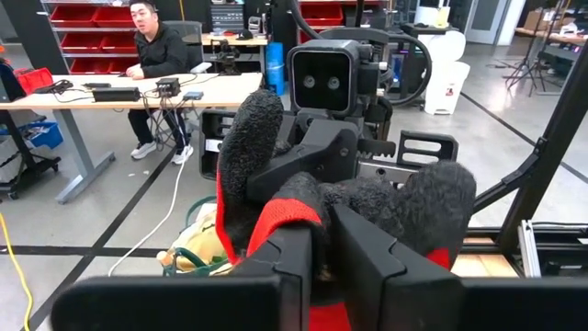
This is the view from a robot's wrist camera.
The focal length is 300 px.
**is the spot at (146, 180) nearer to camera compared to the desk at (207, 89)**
nope

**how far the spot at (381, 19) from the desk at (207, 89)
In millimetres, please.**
2981 mm

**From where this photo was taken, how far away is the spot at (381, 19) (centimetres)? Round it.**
400 cm

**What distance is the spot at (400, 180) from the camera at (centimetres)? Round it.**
19 cm

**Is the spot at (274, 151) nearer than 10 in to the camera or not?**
yep

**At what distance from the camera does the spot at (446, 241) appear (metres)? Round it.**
0.11 m

